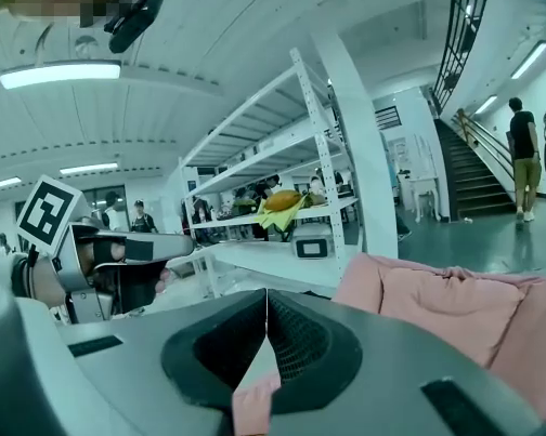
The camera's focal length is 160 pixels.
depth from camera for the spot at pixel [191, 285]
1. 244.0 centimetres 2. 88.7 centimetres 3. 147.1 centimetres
1.
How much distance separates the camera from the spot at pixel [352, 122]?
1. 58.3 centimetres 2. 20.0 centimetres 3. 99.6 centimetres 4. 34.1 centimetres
3.
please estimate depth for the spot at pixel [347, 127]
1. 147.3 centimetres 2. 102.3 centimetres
2.
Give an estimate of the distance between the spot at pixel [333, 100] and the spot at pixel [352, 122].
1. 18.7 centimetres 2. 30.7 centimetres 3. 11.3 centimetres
2.
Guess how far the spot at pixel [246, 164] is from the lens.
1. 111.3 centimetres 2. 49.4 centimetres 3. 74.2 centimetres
1.
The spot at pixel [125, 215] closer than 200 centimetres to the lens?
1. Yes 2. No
2.
